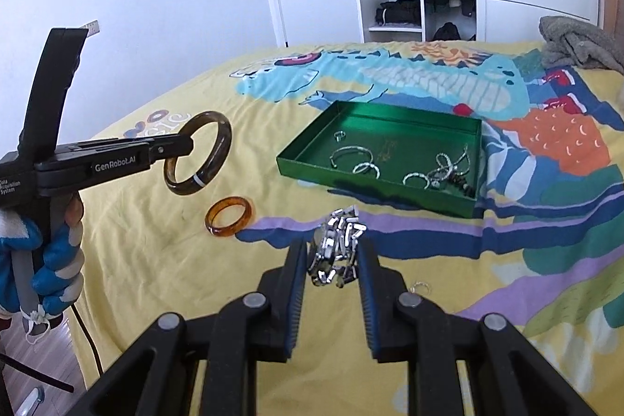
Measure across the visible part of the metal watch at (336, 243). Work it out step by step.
Actual size ≈ 3.5 cm
Endpoints: (329, 283), (343, 209)
Size in the image = √((343 − 329)² + (283 − 209)²) = 75 px
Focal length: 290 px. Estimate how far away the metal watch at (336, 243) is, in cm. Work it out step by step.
Distance from the camera = focal length × actual size ÷ size in the image = 290 × 3.5 ÷ 75 = 13.5 cm
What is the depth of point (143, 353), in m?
0.051
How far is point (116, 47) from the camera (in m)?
1.286
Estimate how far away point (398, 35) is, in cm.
172.1
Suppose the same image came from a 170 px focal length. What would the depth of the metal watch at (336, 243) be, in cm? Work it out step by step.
Distance from the camera = focal length × actual size ÷ size in the image = 170 × 3.5 ÷ 75 = 7.9 cm
